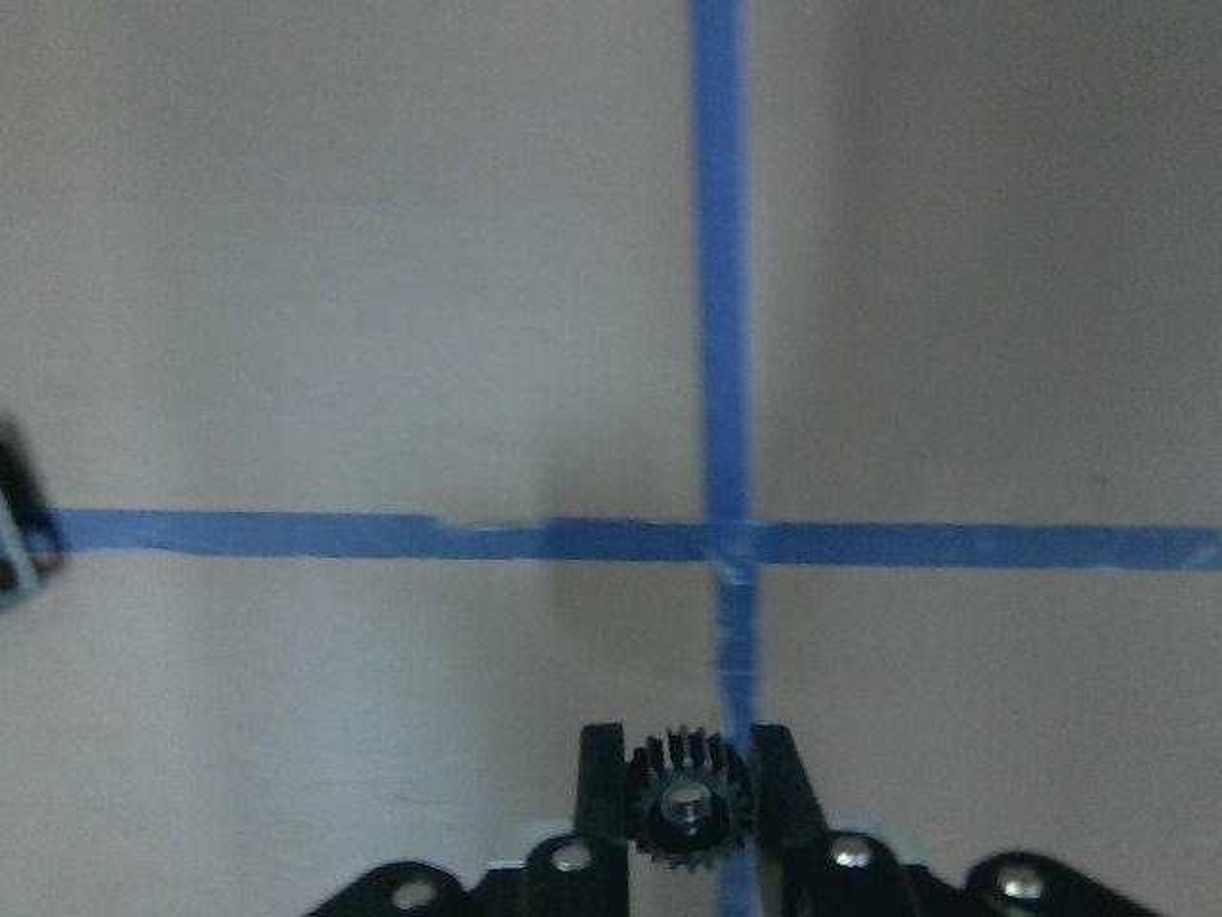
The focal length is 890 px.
[request] The gear width?
[reply] That'd be about 1.8cm.
